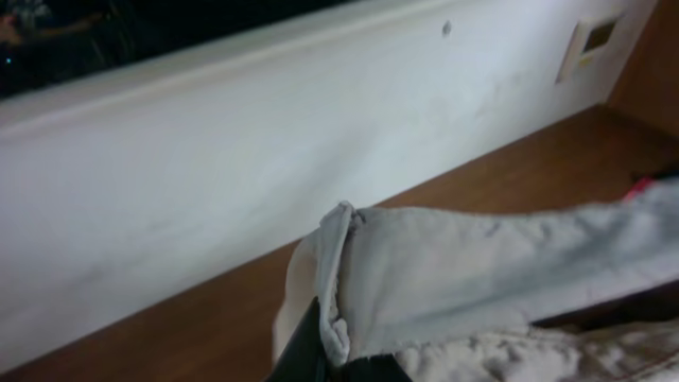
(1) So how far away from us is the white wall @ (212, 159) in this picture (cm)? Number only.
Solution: 49.9
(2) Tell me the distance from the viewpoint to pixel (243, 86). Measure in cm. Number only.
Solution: 45.6
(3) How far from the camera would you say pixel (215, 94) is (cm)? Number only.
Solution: 44.6
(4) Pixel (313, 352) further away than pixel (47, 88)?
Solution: no
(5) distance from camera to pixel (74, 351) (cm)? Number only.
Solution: 57.4
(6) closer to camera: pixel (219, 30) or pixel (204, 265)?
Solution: pixel (219, 30)
